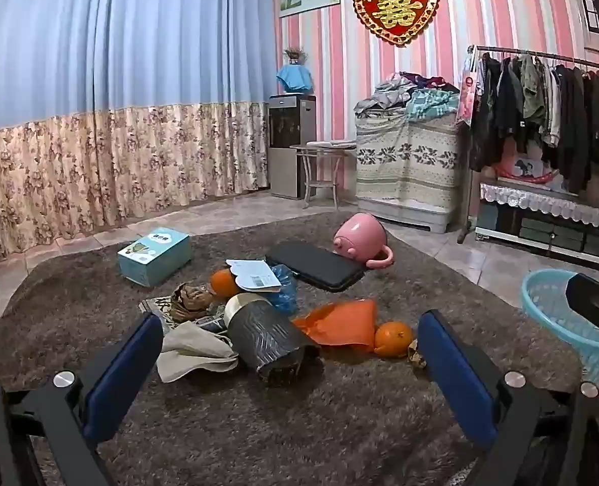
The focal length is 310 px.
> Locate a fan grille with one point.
I don't see a fan grille.
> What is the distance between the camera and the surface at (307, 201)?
about 2.866 m
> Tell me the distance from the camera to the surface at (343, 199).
about 2.869 m
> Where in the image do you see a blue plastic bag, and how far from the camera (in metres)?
(286, 287), 0.394 m
